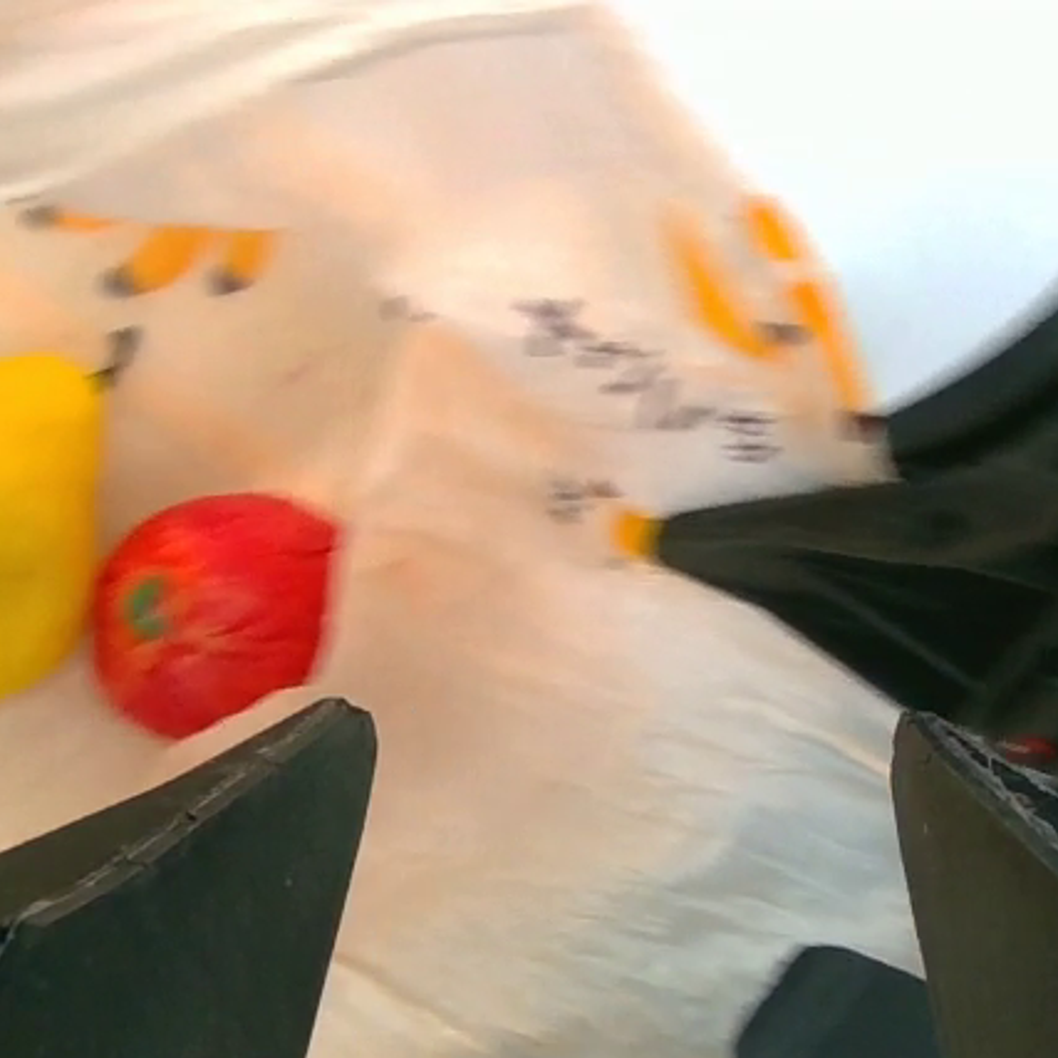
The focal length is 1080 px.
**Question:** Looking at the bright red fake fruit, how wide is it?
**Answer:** approximately 53 mm

